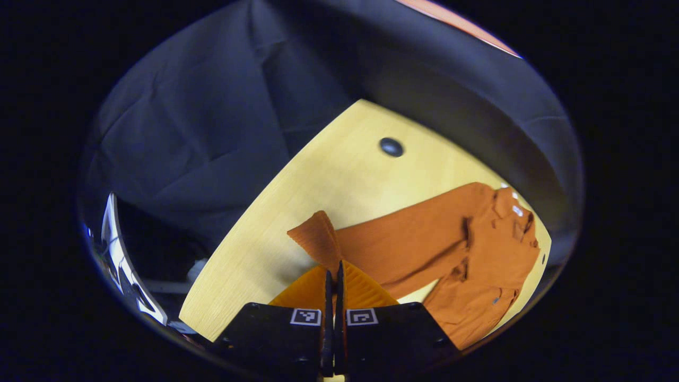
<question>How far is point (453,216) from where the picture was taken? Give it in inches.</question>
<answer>Point (453,216) sits about 9.2 in away.</answer>
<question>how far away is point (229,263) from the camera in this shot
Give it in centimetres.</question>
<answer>Looks like 18.8 cm.</answer>
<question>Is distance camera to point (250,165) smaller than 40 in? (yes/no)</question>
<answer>yes</answer>
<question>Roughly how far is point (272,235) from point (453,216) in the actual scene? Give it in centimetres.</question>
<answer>Roughly 28.4 cm in a straight line.</answer>
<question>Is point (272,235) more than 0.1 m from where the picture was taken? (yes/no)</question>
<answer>yes</answer>
